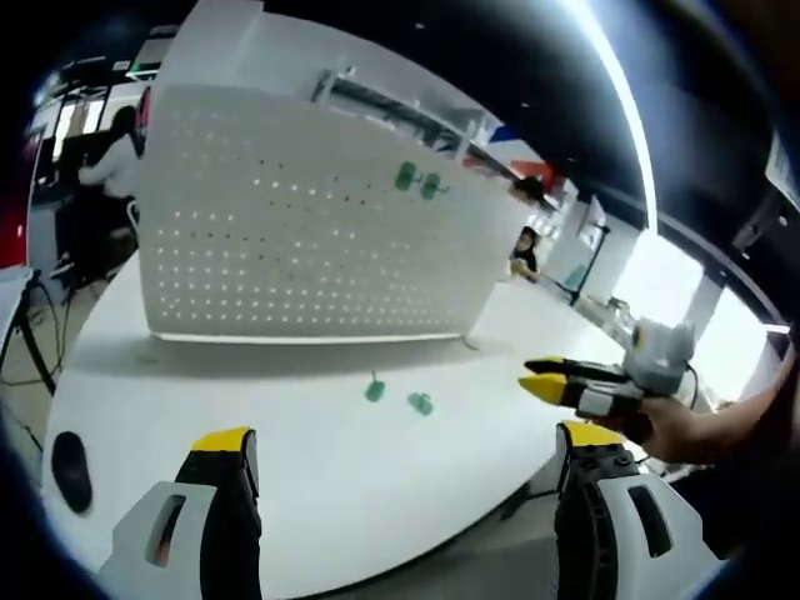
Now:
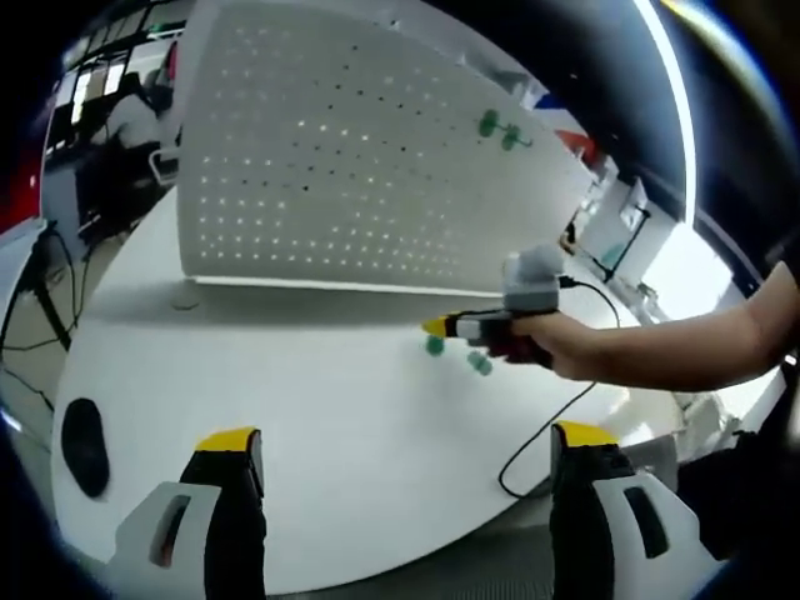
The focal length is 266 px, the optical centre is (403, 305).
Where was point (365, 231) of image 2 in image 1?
[306, 290]
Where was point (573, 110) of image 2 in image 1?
[528, 140]
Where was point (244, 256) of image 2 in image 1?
[199, 316]
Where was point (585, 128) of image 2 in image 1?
[541, 155]
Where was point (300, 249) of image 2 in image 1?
[250, 309]
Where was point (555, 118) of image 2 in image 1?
[511, 150]
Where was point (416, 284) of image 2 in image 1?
[363, 334]
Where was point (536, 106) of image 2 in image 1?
[491, 140]
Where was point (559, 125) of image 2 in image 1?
[515, 156]
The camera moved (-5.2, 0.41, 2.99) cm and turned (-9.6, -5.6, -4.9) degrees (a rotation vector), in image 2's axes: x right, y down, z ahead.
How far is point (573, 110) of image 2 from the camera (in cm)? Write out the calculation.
In image 1: (528, 140)
Lens distortion: too large to triangulate
Depth by eye ~ 256.1 cm
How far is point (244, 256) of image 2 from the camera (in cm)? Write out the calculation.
In image 1: (199, 316)
Lens distortion: too large to triangulate
Depth by eye ~ 31.1 cm
